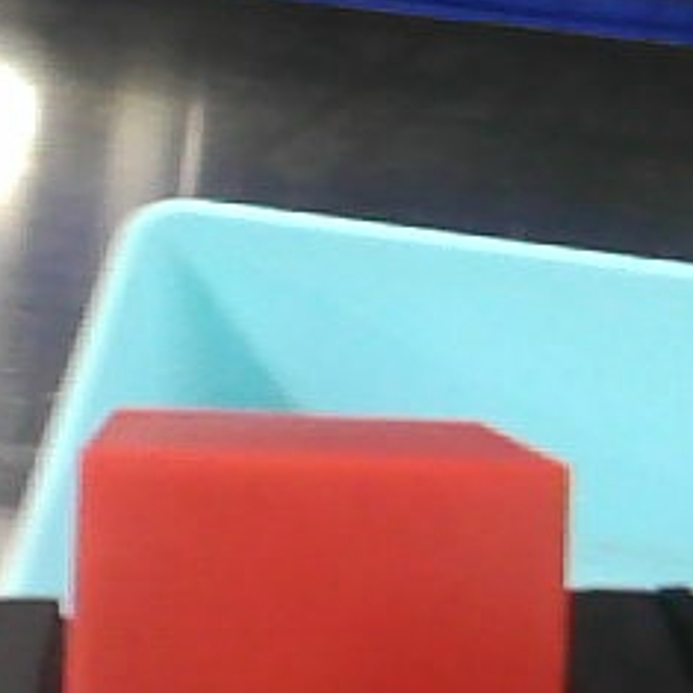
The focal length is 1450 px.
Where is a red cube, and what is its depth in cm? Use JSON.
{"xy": [314, 676], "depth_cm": 10.1}
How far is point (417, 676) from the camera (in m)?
0.102
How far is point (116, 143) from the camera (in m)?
0.524
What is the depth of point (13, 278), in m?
0.474
